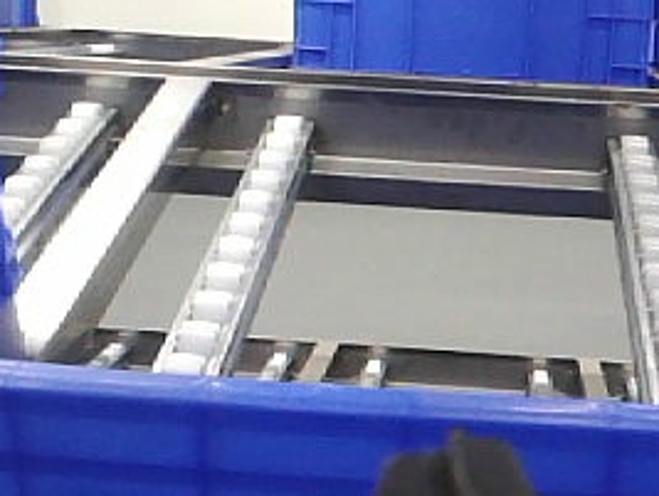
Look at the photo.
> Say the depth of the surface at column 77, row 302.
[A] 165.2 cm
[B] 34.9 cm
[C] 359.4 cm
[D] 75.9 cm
D
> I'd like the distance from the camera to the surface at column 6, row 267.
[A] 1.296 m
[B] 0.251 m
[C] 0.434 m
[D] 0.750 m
D
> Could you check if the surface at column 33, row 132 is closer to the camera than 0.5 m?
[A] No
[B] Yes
A
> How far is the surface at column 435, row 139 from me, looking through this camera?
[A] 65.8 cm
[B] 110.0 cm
B
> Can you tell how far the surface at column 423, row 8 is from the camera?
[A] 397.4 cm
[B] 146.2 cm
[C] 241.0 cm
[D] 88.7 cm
B
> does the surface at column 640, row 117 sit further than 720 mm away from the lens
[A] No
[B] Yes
B
